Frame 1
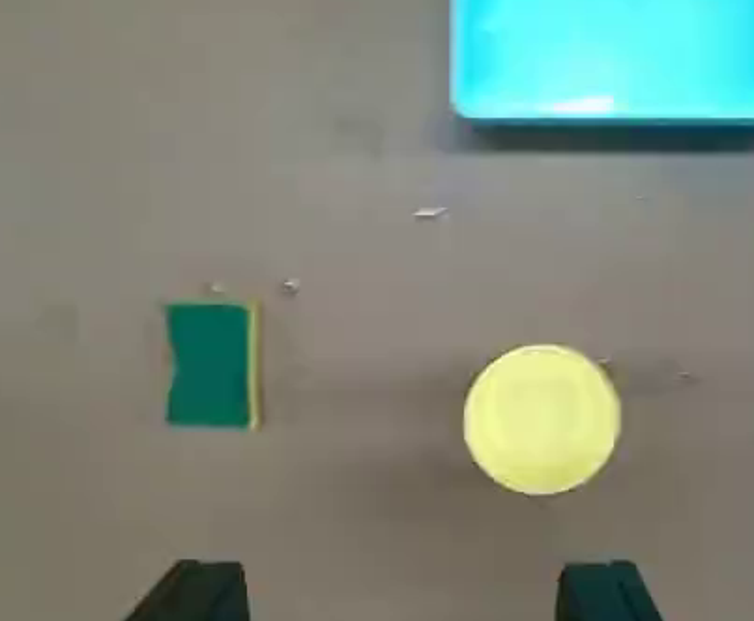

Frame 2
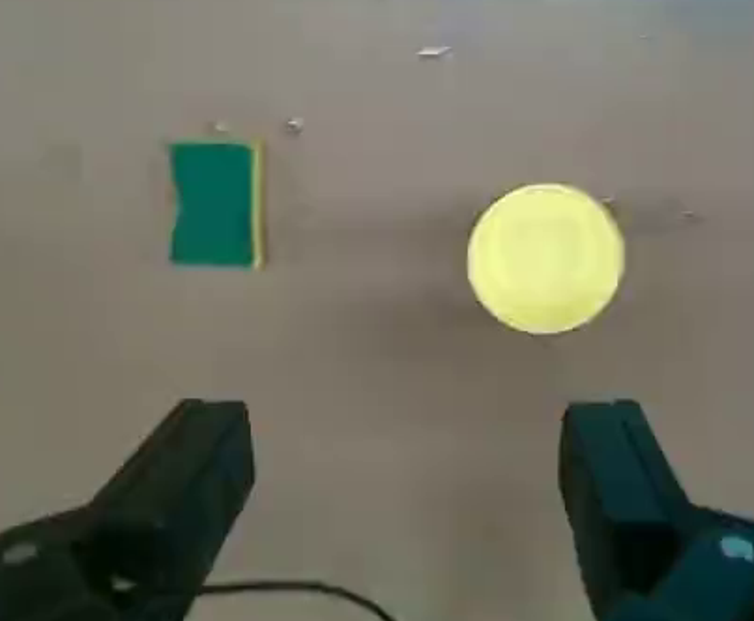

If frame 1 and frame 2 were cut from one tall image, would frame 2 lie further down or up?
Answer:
Down
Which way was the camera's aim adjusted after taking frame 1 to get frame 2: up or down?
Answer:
Down
